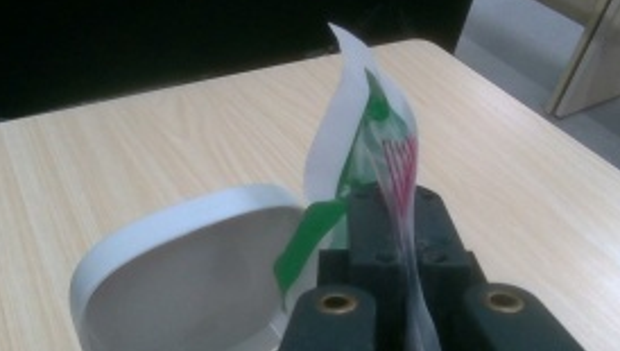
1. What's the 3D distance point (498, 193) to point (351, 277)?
37.9 centimeters
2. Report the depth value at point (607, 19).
148.2 centimeters
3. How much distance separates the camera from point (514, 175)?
44.6 centimeters
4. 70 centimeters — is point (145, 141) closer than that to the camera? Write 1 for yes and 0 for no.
1
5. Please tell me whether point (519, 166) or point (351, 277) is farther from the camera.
point (519, 166)
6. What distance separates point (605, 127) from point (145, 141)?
175.9 centimeters
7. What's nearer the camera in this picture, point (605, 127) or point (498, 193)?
point (498, 193)
